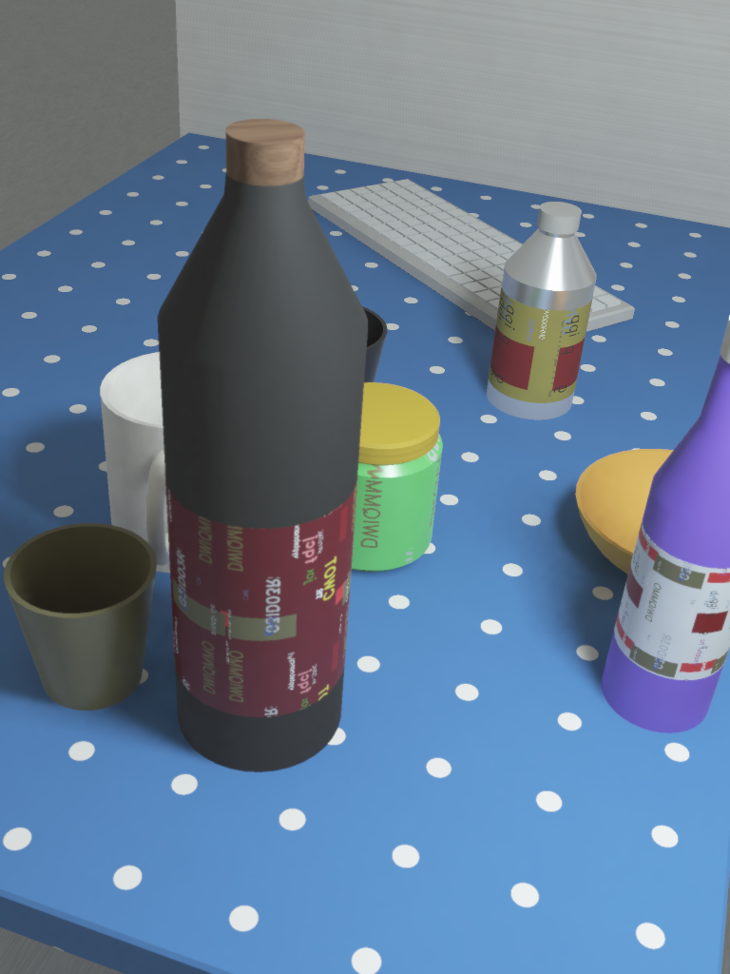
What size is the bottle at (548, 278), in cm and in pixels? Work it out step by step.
Real size ~ 16.3 cm
Edge pixels: (522, 418), (563, 203)
Apparent size = sqrt((563 - 522)**2 + (418 - 203)**2) = 219 px
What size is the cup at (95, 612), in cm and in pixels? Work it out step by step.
Real size ~ 9.7 cm
Edge pixels: (63, 526), (128, 696)
Apparent size = sqrt((128 - 63)**2 + (696 - 526)**2) = 182 px
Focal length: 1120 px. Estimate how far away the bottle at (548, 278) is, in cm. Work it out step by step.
Depth = focal length * real size / apparent size = 1120 * 16.3 / 219 = 83.4 cm
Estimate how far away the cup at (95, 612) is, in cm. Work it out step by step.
Depth = focal length * real size / apparent size = 1120 * 9.7 / 182 = 59.7 cm
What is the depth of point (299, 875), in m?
0.518
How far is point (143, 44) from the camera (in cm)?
412.5
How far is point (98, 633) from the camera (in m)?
0.553
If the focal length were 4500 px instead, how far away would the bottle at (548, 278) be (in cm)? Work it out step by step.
Depth = focal length * real size / apparent size = 4500 * 16.3 / 219 = 334.9 cm
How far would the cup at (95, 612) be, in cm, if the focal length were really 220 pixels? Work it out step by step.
Depth = focal length * real size / apparent size = 220 * 9.7 / 182 = 11.7 cm
